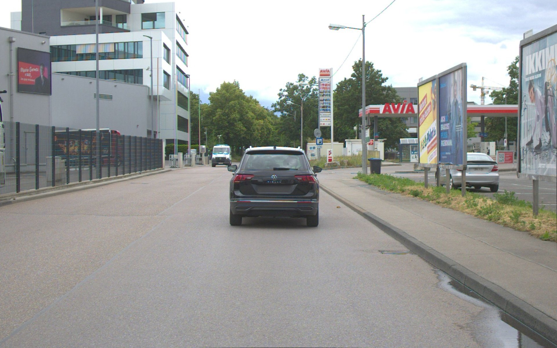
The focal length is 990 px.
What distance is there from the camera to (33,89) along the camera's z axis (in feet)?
222

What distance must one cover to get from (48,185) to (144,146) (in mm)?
24558

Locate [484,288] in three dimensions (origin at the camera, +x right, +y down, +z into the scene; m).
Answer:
(2.30, 1.30, 10.99)

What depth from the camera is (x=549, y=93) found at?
18751mm

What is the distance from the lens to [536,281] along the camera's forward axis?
35.8ft

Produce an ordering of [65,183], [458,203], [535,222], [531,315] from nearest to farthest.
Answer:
[531,315] → [535,222] → [458,203] → [65,183]

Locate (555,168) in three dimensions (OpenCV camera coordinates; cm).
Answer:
(518, -4, 1842)

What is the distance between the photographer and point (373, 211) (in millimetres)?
23685

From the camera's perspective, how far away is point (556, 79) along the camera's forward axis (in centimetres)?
1821

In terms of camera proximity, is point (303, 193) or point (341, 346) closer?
point (341, 346)

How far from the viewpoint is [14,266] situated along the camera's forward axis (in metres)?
13.0

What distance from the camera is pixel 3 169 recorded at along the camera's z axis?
27.0 metres

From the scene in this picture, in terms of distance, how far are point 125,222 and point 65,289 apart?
32.7 ft

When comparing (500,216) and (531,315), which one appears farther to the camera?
(500,216)

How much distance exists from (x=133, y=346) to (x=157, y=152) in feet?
183

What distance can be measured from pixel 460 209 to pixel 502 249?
352 inches

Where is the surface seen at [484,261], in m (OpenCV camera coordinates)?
(2.72, 1.18, 12.99)

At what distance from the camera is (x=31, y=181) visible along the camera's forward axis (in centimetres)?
3015

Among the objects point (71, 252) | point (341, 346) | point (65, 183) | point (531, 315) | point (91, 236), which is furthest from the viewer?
point (65, 183)

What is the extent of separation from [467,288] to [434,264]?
1.97 metres

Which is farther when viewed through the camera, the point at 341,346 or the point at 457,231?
the point at 457,231

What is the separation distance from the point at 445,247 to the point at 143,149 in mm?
42835

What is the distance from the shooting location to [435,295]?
428 inches
